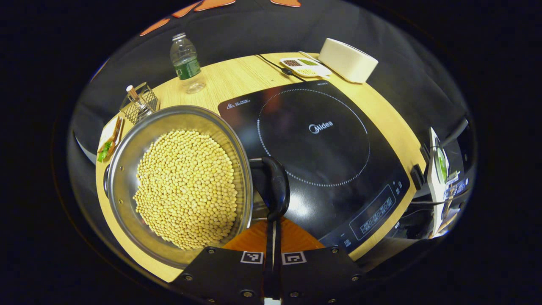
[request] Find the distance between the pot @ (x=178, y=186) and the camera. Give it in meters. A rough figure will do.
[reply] 0.16 m
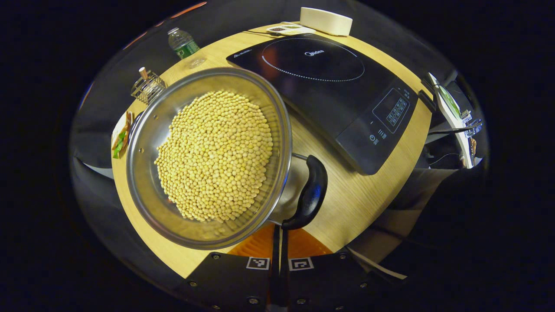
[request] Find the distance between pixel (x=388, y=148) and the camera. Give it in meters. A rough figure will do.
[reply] 0.14 m
